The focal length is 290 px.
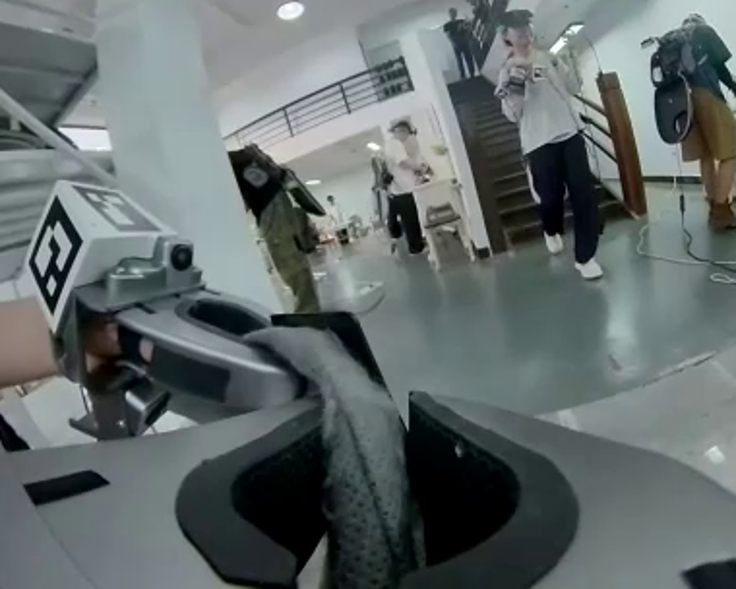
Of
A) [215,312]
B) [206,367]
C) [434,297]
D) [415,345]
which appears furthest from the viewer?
[434,297]

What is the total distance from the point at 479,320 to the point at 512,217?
1.574 meters

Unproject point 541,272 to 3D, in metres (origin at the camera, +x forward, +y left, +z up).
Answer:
(1.716, -1.123, 0.124)

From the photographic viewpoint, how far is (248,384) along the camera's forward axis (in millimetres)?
121

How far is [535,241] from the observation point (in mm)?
2322

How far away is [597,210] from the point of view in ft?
4.377

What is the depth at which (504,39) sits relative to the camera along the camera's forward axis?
1.236m

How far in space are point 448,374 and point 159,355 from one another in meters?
1.161

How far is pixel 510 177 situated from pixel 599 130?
1.047m

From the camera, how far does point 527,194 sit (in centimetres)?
259.2

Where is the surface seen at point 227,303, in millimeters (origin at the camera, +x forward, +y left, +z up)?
(187, 94, -7)

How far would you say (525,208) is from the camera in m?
2.485

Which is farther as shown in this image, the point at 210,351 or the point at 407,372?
the point at 407,372

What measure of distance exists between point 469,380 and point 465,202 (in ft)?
5.492

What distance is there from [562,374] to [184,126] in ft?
4.573

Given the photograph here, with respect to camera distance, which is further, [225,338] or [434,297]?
[434,297]

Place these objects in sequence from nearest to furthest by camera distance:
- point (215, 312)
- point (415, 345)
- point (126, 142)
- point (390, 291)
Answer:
point (215, 312), point (126, 142), point (415, 345), point (390, 291)

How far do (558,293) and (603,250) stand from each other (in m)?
0.667

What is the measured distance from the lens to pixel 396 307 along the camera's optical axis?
2.039 m

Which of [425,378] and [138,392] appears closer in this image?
[138,392]

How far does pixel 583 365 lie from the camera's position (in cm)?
88.0

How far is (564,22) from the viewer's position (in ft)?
7.808

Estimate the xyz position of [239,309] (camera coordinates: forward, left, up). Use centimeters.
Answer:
(18.9, 8.6, -1.1)
